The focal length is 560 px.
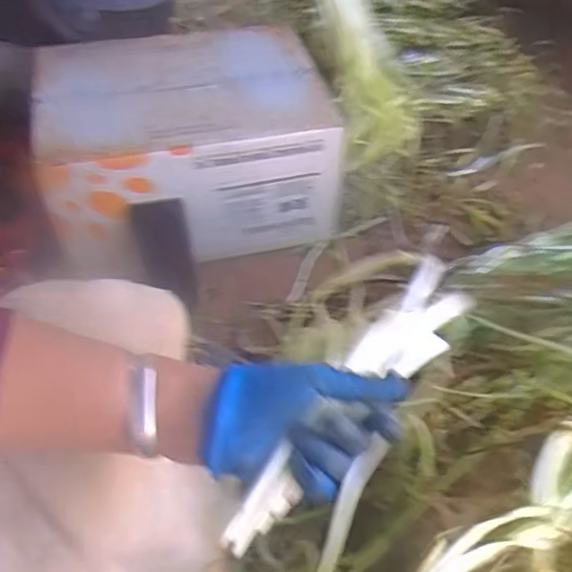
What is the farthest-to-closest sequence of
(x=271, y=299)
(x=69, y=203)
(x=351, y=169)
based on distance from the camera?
(x=351, y=169) → (x=271, y=299) → (x=69, y=203)

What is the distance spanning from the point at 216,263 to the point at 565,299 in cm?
53.0

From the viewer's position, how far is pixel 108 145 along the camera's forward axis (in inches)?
29.94

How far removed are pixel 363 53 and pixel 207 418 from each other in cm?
113.1

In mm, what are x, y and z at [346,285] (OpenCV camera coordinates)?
(94, -1, 873)

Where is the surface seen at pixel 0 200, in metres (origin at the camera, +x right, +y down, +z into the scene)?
(-0.496, -0.149, 0.984)

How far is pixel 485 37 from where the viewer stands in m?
1.387

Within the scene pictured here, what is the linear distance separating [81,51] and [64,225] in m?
0.318

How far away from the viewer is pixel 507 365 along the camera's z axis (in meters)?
0.623

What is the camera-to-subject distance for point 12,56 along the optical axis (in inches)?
38.49

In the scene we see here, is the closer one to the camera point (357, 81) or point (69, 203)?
point (69, 203)

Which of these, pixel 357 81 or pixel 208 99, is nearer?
pixel 208 99

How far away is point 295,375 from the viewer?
32.4 cm

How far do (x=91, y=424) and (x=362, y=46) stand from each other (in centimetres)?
113.8

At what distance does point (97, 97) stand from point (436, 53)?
2.641 feet

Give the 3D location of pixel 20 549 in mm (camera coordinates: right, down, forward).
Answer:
(-159, 157, 337)

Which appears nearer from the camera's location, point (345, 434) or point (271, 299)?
point (345, 434)

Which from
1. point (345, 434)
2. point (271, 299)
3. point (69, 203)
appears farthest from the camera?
point (271, 299)

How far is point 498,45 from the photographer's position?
1365 mm

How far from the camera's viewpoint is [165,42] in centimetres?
94.5

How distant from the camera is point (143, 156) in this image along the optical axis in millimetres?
749

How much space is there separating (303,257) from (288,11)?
915mm
